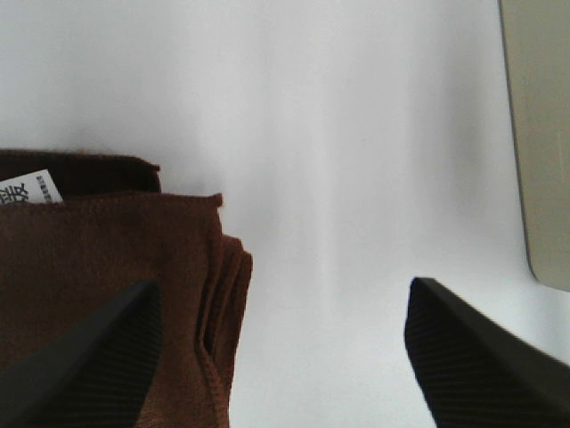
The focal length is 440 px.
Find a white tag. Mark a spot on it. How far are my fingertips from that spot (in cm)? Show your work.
Where the fingertips would meet: at (283, 310), depth ~ 12.1 cm
White tag: at (34, 187), depth ~ 17.4 cm
Forward = object depth - fingertip depth = 17.4 - 12.1 = 5.3 cm
Right of the fingertips ~ -9.8 cm
Down from the fingertips ~ -3.4 cm
Distance = sqrt(forward**2 + right**2 + down**2) = sqrt(5.3**2 + (-9.8)**2 + (-3.4)**2) = 11.6 cm
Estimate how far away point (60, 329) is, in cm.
16.6
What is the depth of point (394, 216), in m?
0.32
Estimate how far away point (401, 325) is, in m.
0.32
